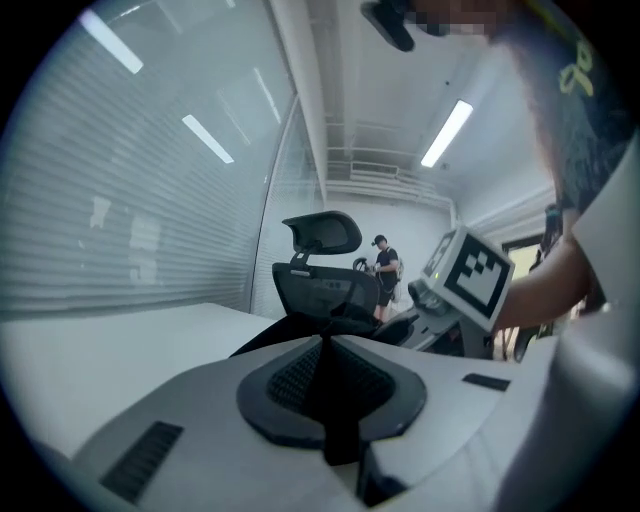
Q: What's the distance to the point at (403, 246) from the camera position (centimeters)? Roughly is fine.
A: 305
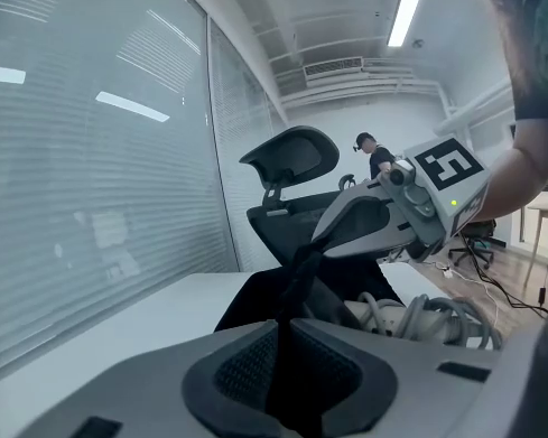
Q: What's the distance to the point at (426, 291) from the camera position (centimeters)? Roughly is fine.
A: 20
